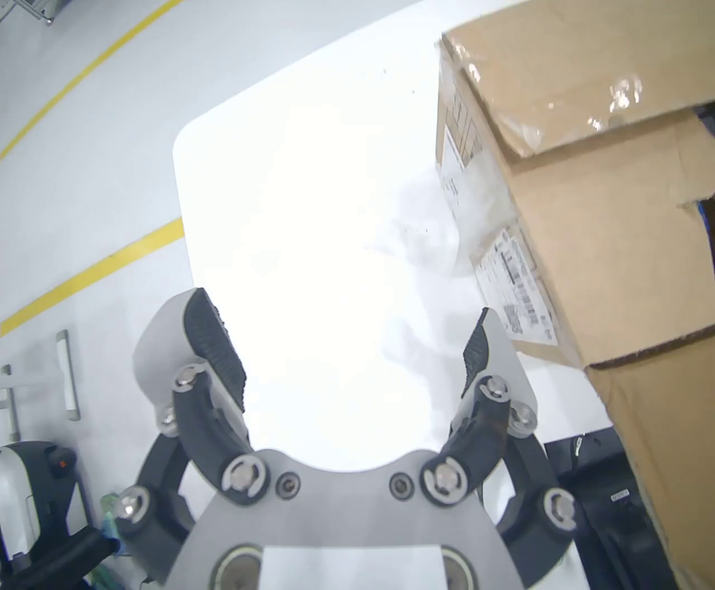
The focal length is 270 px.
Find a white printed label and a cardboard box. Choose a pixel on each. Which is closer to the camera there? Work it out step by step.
White printed label: at (505, 277), depth ≈ 21.7 cm
Cardboard box: at (577, 156), depth ≈ 14.7 cm
Depths: 14.7 < 21.7
Answer: cardboard box
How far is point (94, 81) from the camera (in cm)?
147.3
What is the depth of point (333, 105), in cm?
37.3
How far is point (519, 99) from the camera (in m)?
0.158
